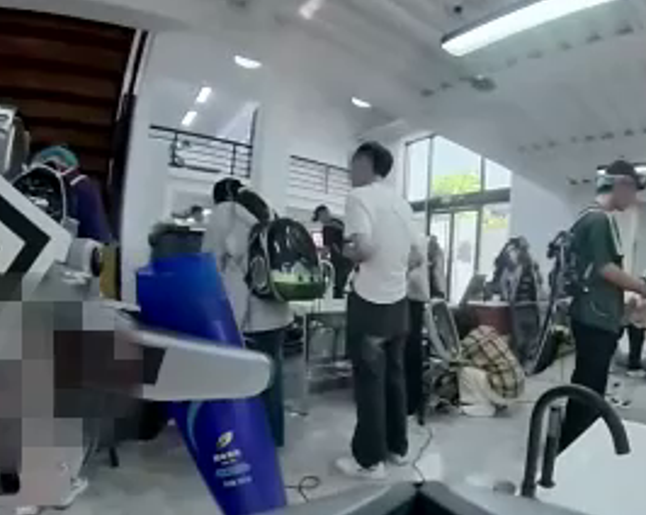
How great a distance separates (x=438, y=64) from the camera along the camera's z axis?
3.264 meters

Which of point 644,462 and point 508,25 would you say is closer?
point 644,462

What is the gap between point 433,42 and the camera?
9.548 ft

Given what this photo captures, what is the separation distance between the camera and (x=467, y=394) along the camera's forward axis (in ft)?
7.943

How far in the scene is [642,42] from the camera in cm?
186.0

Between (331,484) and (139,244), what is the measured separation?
6.786 feet

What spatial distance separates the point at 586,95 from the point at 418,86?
68.73 inches

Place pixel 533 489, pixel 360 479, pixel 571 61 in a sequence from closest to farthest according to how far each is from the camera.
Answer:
1. pixel 533 489
2. pixel 360 479
3. pixel 571 61

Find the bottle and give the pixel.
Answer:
[231,460]

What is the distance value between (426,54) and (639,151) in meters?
2.977

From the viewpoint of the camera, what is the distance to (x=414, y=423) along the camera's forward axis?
83.85 inches

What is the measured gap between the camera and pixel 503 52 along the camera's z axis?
2.743m

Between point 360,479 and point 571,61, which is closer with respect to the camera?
point 360,479

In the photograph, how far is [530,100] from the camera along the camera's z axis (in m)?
3.433

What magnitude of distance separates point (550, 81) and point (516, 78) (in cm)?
33.6

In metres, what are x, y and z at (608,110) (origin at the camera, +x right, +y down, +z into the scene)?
(2.967, -1.719, 3.056)

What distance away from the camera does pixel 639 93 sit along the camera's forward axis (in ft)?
8.255

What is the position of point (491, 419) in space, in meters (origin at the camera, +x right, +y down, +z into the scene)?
(1.105, 1.099, 2.118)
